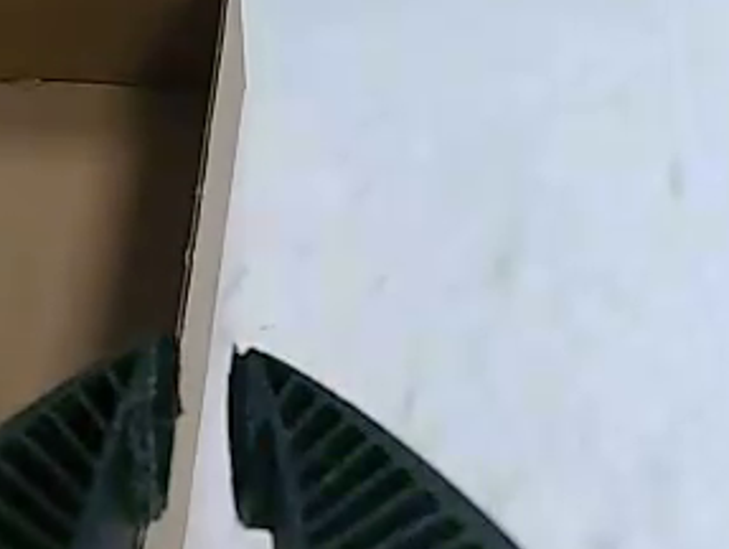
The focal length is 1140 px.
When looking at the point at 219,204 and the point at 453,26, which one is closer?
the point at 219,204

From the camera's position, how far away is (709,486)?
26.3 centimetres

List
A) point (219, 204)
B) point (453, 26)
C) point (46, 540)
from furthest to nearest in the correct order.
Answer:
point (453, 26) → point (219, 204) → point (46, 540)

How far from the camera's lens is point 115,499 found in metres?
0.117

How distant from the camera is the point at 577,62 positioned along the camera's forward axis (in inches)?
13.58

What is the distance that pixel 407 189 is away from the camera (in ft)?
1.022

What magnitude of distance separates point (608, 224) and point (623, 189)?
0.044ft

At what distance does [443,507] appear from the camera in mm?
109

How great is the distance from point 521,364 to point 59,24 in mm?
148

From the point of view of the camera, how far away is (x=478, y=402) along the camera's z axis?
274 millimetres

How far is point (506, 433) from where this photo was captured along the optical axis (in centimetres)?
27.0

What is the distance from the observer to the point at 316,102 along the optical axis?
33.0 cm

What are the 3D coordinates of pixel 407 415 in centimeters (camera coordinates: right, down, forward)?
(1.0, 3.3, 26.9)

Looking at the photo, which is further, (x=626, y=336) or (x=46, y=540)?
(x=626, y=336)

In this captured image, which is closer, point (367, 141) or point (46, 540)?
point (46, 540)

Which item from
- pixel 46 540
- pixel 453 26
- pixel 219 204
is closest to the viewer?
pixel 46 540

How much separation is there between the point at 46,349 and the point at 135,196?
0.051 m

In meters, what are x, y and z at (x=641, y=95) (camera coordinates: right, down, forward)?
(0.079, -0.051, 0.336)

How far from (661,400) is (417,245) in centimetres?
7.1

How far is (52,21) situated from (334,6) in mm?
98

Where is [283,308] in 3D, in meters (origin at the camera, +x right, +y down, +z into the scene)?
(-0.020, 0.009, 0.283)

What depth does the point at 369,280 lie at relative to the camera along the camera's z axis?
0.957 feet

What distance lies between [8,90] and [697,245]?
7.54 inches
